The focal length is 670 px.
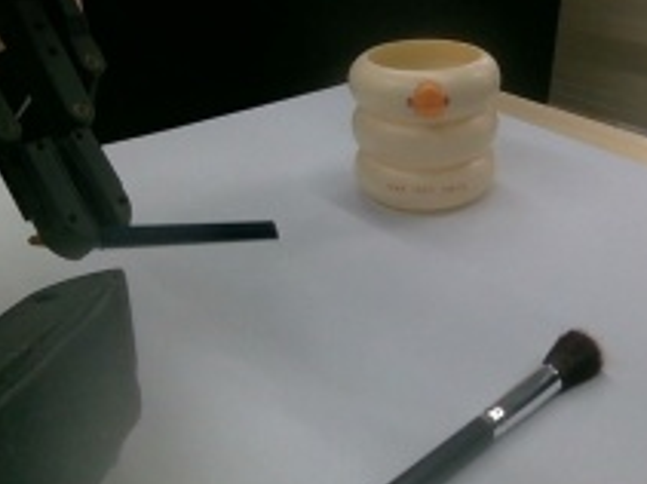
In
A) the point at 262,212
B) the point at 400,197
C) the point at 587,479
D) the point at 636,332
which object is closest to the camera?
the point at 587,479

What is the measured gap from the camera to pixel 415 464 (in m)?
0.259

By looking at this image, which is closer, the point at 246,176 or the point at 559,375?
the point at 559,375

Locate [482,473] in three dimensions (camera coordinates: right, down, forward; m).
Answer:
(0.065, 0.093, 0.262)

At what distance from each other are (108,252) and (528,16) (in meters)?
1.223

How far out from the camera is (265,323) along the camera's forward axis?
1.202 feet

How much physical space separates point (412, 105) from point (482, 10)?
39.44 inches

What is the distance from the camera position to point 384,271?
39.9cm

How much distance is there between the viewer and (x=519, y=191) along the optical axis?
0.473 metres

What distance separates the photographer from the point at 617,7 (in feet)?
5.196

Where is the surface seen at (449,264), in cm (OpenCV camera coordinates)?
(7.7, 1.4, 39.9)

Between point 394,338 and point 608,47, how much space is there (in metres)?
1.574

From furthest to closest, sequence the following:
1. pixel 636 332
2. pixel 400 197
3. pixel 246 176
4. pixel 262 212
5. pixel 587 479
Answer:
pixel 246 176
pixel 262 212
pixel 400 197
pixel 636 332
pixel 587 479

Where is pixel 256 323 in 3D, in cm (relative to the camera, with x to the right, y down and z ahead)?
(-3.5, 4.4, 36.7)

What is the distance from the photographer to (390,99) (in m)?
0.418

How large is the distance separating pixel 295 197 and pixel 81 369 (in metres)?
0.424

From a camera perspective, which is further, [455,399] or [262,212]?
[262,212]

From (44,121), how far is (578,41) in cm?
172.5

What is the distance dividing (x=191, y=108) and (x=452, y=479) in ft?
2.820

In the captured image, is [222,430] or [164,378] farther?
[164,378]

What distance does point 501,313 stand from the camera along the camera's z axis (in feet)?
1.153

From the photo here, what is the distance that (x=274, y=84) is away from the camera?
1.093m

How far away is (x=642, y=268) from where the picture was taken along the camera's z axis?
1.226 ft
